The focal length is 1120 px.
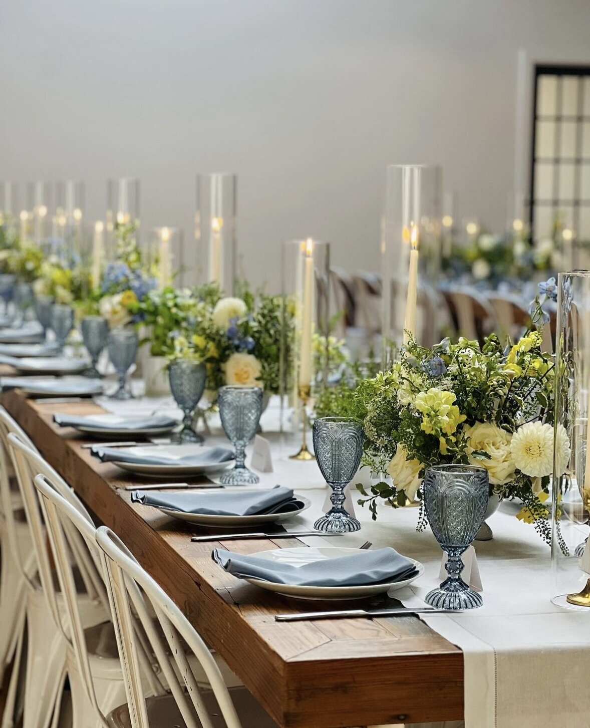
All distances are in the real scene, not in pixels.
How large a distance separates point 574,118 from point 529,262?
256cm

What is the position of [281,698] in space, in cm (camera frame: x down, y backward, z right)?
(33, -111, -1)

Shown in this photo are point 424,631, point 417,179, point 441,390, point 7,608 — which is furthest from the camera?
point 7,608

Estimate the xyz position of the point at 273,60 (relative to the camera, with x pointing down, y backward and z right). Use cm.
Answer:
(-250, -922, -18)

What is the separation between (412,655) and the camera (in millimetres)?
1134

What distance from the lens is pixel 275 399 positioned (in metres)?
2.86

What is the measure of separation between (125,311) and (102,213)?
5.80 m

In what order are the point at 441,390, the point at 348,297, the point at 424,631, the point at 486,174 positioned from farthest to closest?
the point at 486,174 > the point at 348,297 > the point at 441,390 > the point at 424,631

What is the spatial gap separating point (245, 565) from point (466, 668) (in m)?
0.30

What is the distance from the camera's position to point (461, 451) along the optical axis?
5.00 feet

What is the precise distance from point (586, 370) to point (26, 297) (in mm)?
3829

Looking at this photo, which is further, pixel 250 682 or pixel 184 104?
pixel 184 104

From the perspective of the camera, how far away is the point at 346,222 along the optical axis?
9.56 meters

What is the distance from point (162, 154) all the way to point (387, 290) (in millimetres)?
6940

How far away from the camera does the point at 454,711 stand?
1153 millimetres

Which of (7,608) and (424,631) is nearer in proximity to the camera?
(424,631)

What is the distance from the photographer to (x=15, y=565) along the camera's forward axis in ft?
9.53

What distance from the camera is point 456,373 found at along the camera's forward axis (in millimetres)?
1563

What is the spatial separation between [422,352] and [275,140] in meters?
7.87

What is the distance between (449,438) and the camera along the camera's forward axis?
4.98ft

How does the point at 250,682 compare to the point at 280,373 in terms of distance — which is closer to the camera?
the point at 250,682

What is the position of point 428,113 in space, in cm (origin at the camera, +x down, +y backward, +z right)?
(-220, -982, 118)

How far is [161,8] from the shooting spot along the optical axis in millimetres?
8844
